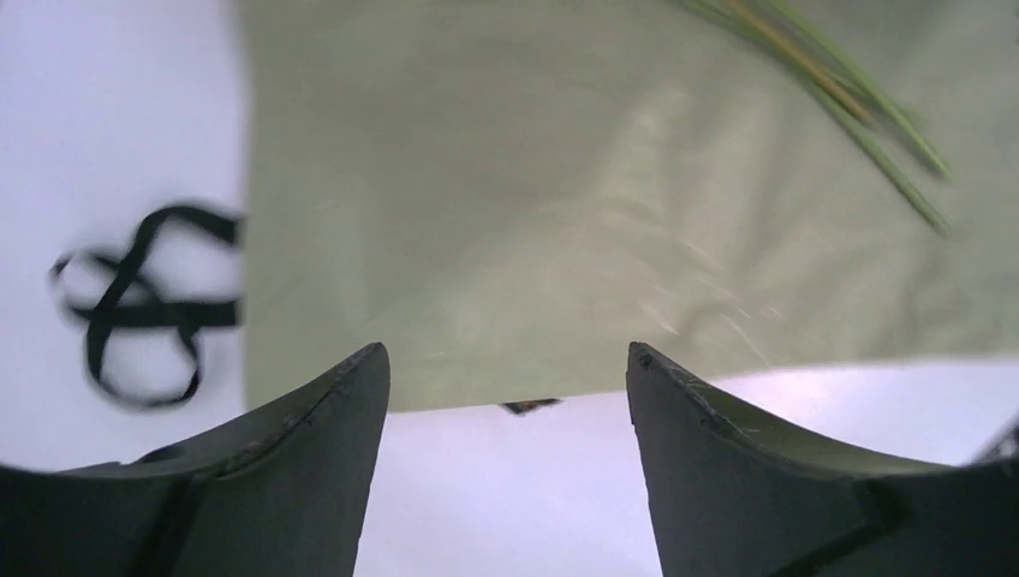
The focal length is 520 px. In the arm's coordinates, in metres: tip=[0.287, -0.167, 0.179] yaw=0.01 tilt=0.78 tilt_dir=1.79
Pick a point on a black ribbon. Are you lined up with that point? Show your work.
Black ribbon: pixel (158, 313)
Going straight down, the gripper lands at: (565, 286)
Error right in the image: about -0.296 m
Error up in the image: about -0.024 m
Image right, in the arm's axes = (cos(yaw), sin(yaw)) = (cos(0.01), sin(0.01)) = (1.000, 0.010)
Image up, in the arm's axes = (-sin(yaw), cos(yaw)) = (-0.010, 1.000)
Move = error right * image right + error up * image up = -0.296 * (1.000, 0.010) + (-0.024) * (-0.010, 1.000) = (-0.296, -0.027) m
Target = tip + move = (0.287, -0.167) + (-0.296, -0.027) = (-0.009, -0.194) m
Length of the move = sqrt((-0.296)^2 + (-0.027)^2) = 0.297 m
Lined up (within 0.02 m)? 0.297 >= 0.02, so no
